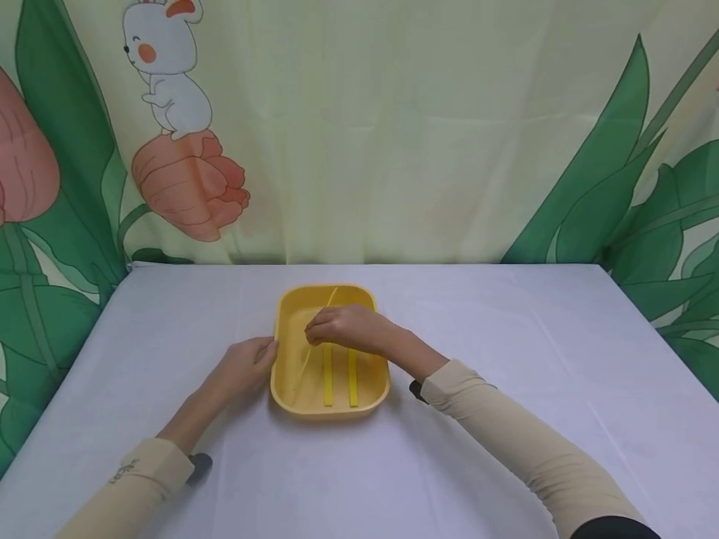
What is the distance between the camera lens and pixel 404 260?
79.4cm

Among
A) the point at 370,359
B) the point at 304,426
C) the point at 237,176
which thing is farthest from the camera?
the point at 237,176

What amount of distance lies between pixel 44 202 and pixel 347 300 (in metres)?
0.490

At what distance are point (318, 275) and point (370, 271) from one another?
112mm

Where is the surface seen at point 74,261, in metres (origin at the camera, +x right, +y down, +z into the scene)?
(-0.485, -0.015, 0.569)

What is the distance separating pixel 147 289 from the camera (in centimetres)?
65.7

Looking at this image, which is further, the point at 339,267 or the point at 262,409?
the point at 339,267

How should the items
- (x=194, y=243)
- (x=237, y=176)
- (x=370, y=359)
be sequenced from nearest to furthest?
(x=370, y=359) < (x=237, y=176) < (x=194, y=243)

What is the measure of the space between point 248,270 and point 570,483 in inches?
24.66

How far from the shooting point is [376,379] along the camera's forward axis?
1.799 ft

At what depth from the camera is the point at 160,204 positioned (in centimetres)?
61.1

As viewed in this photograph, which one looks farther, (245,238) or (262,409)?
(245,238)

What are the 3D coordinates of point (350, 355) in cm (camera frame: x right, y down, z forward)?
(-1.6, 15.7, 57.3)

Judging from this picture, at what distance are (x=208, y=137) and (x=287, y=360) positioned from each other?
0.431 m

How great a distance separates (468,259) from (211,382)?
0.594m

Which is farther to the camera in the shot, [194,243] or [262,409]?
[194,243]

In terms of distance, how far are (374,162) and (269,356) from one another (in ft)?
1.271

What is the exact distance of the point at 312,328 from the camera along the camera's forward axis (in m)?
0.487

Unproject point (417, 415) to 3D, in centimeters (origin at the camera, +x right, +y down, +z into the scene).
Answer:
(8.3, 23.2, 50.8)

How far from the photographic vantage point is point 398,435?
0.489 metres

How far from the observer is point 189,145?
1.881 feet

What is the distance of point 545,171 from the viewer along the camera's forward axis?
0.637m

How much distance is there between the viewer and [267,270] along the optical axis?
0.736 m
